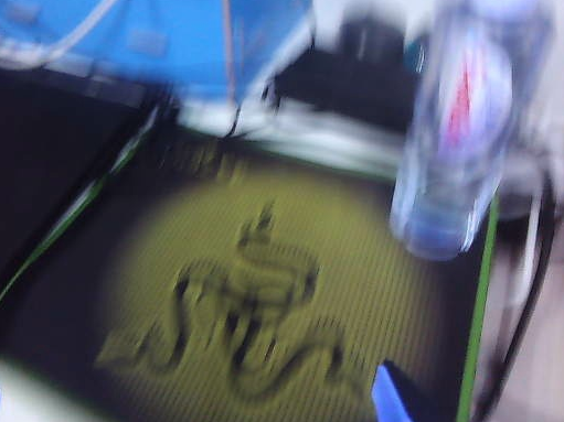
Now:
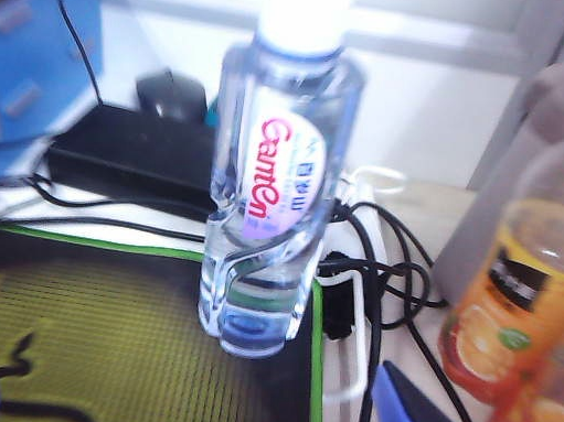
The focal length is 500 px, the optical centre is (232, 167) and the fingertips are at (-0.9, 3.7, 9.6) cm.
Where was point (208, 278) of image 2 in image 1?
[400, 196]
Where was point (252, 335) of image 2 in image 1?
[432, 244]
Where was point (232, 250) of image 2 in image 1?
[424, 173]
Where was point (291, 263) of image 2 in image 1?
[471, 189]
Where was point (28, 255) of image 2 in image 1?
[261, 165]
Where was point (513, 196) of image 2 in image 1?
out of view
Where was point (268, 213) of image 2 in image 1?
[459, 146]
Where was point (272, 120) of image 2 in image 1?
[470, 69]
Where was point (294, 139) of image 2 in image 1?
[488, 87]
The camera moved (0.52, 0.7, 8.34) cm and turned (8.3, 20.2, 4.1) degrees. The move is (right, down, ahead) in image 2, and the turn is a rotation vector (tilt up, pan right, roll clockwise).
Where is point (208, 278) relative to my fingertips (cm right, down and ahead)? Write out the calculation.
In image 1: (400, 196)
Lens distortion: small, but the shift is too small to rely on once the turn is undone
Depth ≈ 24.9 cm
Right of the camera = (x - centre x) × depth / focal length = (208 - 232) × 24.9 / 500 = -1.2 cm
Down from the camera = (y - centre y) × depth / focal length = (278 - 167) × 24.9 / 500 = 5.5 cm
Offset = (right, down, depth) - fingertips = (-1.2, 5.5, 24.9) - (-0.9, 3.7, 9.6) = (-0.3, 1.8, 15.3) cm
Would the fingertips close on that exact spot? no
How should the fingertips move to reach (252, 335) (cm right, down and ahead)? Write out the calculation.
In image 1: (432, 244)
Lens distortion: small
Corrected for the turn = (432, 244) rotated by (-8.3, -20.2, -4.1) degrees = (256, 304)
Parallax in y = 304 - 335 = -31 px
Pixels from centre = 304 - 167 = 137 px
Depth = (focal length × move down - pixels from centre × move ahead) / parallax = (500 × 0.7 - 137 × 8.34) / (-31) = (350 - 1142.58) / (-31) = -792.58 / (-31) = 25.6 cm
Right of the camera = (x - centre x) × depth / focal length = (252 - 232) × 25.6 / 500 = 1.0 cm
Down from the camera = (y - centre y) × depth / focal length = (335 - 167) × 25.6 / 500 = 8.6 cm
Offset = (right, down, depth) - fingertips = (1.0, 8.6, 25.6) - (-0.9, 3.7, 9.6) = (1.9, 4.9, 16.0) cm
Would the fingertips close on that exact spot? no
